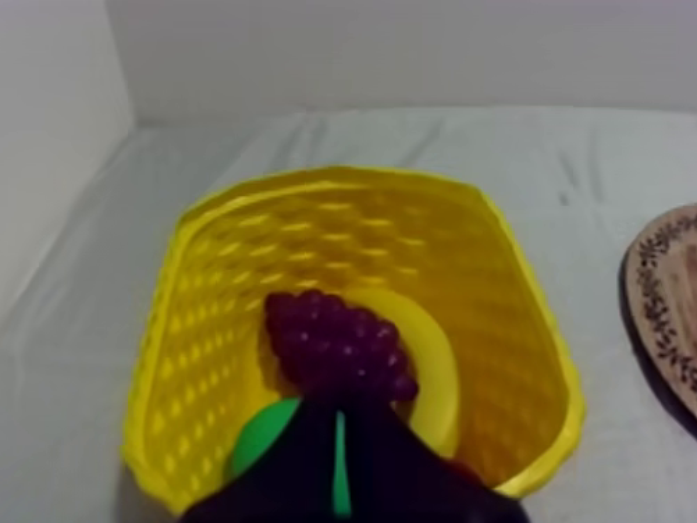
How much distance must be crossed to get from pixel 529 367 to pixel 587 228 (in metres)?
0.243

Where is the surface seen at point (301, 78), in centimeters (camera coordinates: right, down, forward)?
(-6.0, -23.8, 67.0)

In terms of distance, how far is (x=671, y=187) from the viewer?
0.463 meters

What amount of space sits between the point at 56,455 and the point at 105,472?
0.154 ft

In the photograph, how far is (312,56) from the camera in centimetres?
65.0

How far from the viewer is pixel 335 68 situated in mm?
656

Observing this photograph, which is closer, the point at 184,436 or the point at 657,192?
the point at 184,436

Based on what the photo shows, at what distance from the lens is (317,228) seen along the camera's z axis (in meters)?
0.360

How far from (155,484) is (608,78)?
2.191ft

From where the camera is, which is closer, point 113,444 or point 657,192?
point 113,444

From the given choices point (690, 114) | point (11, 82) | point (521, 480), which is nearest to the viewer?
point (521, 480)

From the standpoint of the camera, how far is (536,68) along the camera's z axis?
61.7cm

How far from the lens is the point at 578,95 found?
2.047ft

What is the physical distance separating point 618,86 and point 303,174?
493 mm

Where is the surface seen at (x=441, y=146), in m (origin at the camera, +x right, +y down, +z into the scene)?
(0.101, -0.124, 0.571)

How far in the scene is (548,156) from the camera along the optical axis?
53.1 centimetres

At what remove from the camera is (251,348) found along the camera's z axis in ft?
1.193

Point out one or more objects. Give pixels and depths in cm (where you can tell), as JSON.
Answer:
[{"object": "green pear", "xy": [262, 438]}, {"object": "basket", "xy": [209, 292], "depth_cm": 33.5}, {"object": "grapes", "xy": [333, 348]}, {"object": "banana", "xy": [429, 365], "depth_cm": 30.0}]
